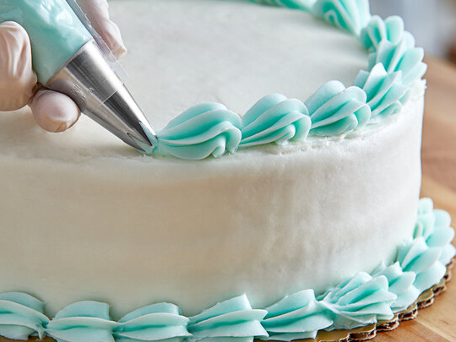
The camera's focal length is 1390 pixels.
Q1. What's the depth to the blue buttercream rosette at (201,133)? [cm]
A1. approximately 58.2 cm

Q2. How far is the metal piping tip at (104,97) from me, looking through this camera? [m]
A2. approximately 0.582 m

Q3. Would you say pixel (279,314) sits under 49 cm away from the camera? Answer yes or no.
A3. no

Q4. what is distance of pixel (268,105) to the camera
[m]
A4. approximately 0.595 m

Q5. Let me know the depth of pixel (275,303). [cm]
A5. approximately 61.2 cm

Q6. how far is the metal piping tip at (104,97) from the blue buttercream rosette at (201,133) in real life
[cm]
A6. approximately 4.3 cm

